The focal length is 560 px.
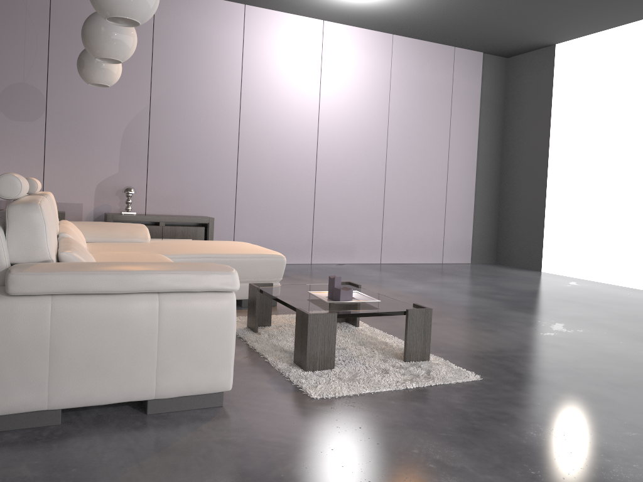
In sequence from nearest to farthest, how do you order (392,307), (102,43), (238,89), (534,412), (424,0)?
1. (534,412)
2. (392,307)
3. (102,43)
4. (424,0)
5. (238,89)

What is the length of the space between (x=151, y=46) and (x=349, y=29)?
8.04 ft

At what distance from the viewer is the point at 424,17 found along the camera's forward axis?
21.4ft

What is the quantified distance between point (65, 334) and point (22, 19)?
187 inches

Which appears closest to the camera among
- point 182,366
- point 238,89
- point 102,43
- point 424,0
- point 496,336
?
point 182,366

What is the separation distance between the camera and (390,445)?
1875 millimetres

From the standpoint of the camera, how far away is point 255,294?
3.26m

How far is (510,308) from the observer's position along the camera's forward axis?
4.56 metres

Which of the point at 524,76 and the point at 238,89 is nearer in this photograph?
the point at 238,89

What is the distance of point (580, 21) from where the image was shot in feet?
20.9

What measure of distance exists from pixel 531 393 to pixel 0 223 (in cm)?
231

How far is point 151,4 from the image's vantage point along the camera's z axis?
8.02 ft

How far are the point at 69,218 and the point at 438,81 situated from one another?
16.2 feet

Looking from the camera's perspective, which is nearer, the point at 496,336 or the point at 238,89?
the point at 496,336

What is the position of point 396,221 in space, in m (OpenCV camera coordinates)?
(1.00, 0.10, 7.39)

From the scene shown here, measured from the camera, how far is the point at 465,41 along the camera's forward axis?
7.39m

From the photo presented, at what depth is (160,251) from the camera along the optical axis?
149 inches

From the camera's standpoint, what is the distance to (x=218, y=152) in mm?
6334

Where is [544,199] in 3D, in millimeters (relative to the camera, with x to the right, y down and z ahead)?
(2959, -190, 7393)

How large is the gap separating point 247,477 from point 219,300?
67 cm

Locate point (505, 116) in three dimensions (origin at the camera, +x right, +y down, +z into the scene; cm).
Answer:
(268, -142, 810)

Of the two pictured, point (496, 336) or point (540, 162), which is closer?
point (496, 336)

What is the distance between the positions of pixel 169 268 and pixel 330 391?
2.85ft
